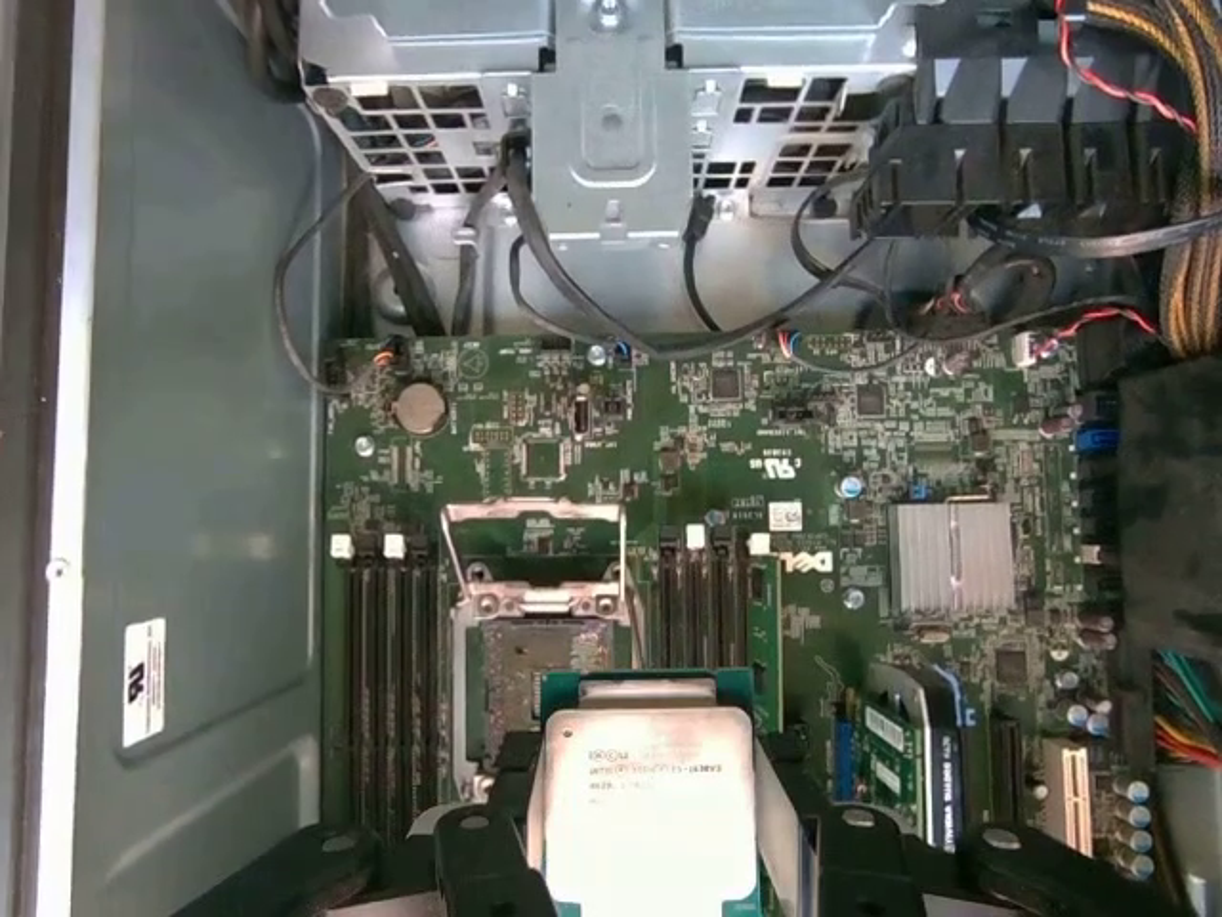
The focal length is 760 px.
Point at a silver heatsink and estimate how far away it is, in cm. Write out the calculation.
Location: (951, 549)
Edge pixels: (893, 563), (1013, 559)
Size in pixels = sqrt((1013 - 893)**2 + (563 - 559)**2) = 120 px
Actual size ~ 4.6 cm
Depth = focal length * actual size / size in pixels = 760 * 4.6 / 120 = 29.1 cm
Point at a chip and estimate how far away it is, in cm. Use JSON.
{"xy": [728, 383], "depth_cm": 30.6}
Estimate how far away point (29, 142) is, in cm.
16.2
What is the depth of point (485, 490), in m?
0.305
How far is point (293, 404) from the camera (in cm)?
28.5
